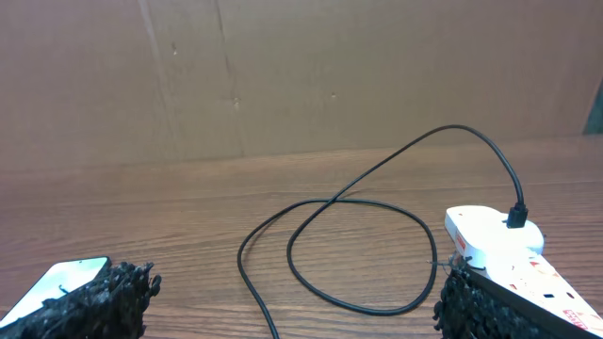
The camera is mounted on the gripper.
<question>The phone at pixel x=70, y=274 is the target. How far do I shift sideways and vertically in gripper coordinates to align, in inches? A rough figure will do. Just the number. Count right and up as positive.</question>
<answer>-11, -8</answer>
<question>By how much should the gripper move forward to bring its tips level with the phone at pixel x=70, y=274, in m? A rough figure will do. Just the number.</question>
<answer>0.21</answer>
